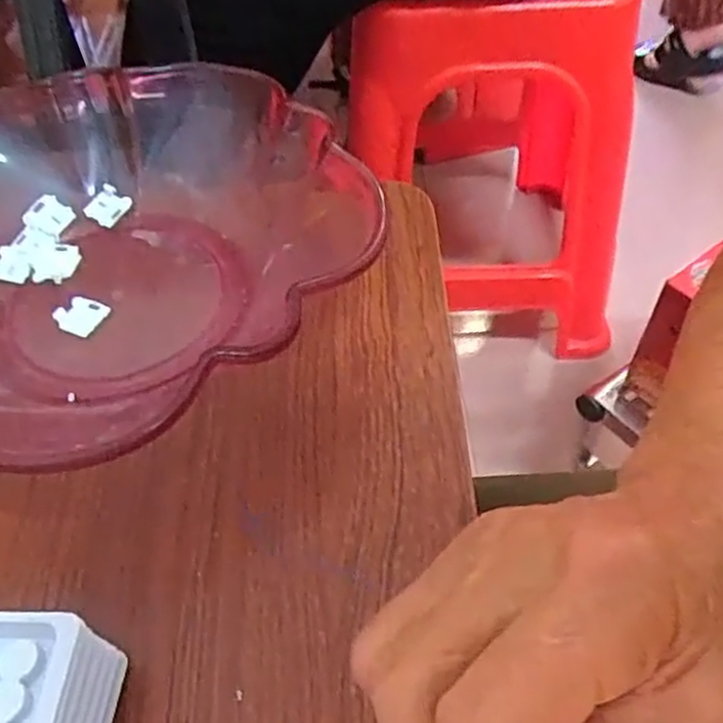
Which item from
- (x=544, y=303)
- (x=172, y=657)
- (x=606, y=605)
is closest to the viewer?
(x=606, y=605)

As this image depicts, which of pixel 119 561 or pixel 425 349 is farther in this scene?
pixel 425 349

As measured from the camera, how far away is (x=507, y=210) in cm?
132.9

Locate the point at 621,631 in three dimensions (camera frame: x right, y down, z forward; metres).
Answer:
(0.051, 0.053, 0.140)

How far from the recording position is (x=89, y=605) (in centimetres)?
26.1

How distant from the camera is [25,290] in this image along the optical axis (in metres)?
0.362

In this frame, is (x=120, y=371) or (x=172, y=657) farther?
(x=120, y=371)

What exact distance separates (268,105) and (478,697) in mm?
319

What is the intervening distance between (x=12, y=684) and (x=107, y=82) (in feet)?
1.011

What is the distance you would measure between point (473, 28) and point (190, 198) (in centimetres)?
46.0

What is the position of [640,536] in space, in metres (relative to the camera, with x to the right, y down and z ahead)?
(0.058, 0.037, 0.151)

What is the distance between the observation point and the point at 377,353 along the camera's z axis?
33.8cm

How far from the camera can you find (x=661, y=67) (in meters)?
1.508

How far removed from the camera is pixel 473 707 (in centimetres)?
14.2

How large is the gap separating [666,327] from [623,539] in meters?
0.543

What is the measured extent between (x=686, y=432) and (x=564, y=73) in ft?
2.150

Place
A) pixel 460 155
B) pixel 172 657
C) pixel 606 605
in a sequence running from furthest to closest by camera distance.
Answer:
pixel 460 155 → pixel 172 657 → pixel 606 605

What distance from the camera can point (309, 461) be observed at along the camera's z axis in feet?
0.978

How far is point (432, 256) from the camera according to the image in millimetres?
374

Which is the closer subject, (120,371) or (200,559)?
(200,559)

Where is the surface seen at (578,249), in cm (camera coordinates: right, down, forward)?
(27.4, -14.1, 91.5)

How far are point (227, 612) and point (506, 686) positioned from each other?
142 mm

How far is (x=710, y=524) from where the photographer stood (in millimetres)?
167
